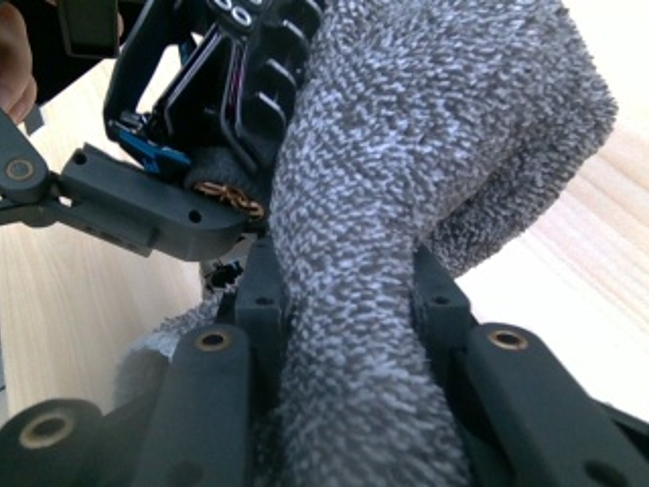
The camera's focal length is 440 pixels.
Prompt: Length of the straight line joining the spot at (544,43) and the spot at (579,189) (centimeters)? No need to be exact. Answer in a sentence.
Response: The distance from the spot at (544,43) to the spot at (579,189) is 16 centimeters.

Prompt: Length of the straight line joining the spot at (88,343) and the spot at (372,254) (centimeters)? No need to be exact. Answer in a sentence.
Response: The distance from the spot at (88,343) to the spot at (372,254) is 27 centimeters.

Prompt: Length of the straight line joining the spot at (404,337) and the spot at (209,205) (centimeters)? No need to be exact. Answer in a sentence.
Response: The distance from the spot at (404,337) to the spot at (209,205) is 6 centimeters.

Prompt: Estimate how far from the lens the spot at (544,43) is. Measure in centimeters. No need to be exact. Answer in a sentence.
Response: Relative to the camera, the spot at (544,43) sits at a depth of 9 centimeters.

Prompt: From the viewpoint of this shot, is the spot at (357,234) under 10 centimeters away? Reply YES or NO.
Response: YES.

